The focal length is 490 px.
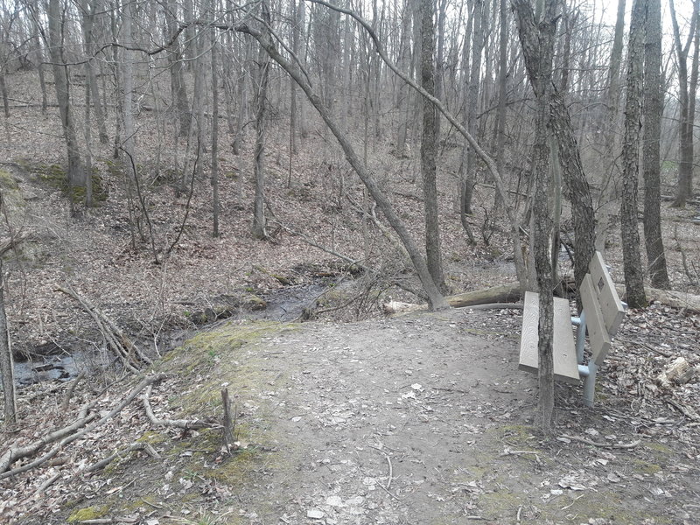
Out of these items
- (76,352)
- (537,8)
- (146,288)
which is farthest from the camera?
(146,288)

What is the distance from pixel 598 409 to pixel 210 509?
10.1ft

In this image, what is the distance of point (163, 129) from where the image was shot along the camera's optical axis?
17.7m

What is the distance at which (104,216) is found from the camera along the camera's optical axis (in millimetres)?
14367

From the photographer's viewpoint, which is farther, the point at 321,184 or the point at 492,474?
the point at 321,184

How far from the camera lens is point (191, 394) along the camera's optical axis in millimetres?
4902

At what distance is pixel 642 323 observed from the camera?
5777 mm

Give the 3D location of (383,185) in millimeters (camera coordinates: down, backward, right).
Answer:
(-2904, -18641, 1278)

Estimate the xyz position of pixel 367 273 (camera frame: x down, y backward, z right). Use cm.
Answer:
(20, -906, 31)

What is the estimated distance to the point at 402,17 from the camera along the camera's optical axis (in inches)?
960

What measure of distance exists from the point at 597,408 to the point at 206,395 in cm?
348

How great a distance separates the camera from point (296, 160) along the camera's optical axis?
854 inches

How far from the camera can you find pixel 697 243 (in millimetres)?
13773

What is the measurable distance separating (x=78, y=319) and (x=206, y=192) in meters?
8.90

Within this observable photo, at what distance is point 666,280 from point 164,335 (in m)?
8.97

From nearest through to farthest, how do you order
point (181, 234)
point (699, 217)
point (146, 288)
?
point (146, 288), point (181, 234), point (699, 217)

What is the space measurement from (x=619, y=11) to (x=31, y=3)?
13370 millimetres

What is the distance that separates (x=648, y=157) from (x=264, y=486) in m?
8.76

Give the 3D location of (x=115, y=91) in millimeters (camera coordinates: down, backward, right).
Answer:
(-4913, -14117, -6723)

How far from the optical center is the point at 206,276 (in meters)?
12.7

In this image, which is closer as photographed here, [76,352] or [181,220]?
[76,352]

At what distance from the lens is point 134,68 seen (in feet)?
71.3
